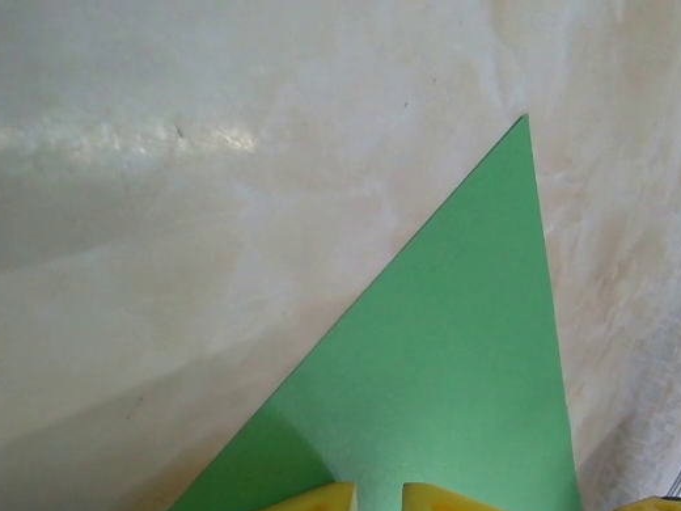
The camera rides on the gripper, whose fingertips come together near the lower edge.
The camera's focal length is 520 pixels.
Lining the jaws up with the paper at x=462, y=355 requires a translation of 1.8 centimeters to the right and 1.6 centimeters up.
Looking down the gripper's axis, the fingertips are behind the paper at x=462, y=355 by 2.7 centimeters.
